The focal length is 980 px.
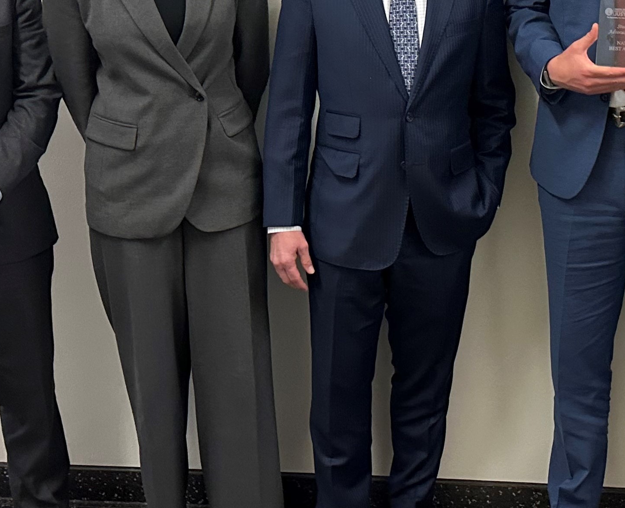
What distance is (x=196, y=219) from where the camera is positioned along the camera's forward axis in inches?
93.4

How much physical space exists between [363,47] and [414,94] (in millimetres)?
160

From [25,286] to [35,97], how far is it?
47 centimetres

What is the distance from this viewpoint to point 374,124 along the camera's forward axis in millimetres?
2260

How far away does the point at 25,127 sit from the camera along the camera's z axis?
2.39m

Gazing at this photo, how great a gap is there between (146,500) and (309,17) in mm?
1357

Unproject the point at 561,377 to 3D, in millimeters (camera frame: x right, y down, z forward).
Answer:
(625, 310, 2452)

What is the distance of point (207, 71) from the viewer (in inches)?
91.2

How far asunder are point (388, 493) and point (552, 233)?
933 mm

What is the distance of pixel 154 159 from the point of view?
7.57ft

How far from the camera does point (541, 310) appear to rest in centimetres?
270

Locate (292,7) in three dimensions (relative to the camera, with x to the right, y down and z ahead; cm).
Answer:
(-5, -58, 229)

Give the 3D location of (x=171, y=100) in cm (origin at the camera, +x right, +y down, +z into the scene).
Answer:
(-33, -36, 229)

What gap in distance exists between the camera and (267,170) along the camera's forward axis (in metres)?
2.37

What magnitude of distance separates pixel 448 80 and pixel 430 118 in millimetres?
99

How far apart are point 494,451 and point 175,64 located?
4.71 ft

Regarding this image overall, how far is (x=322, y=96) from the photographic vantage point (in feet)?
7.64

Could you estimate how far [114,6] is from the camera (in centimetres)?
225
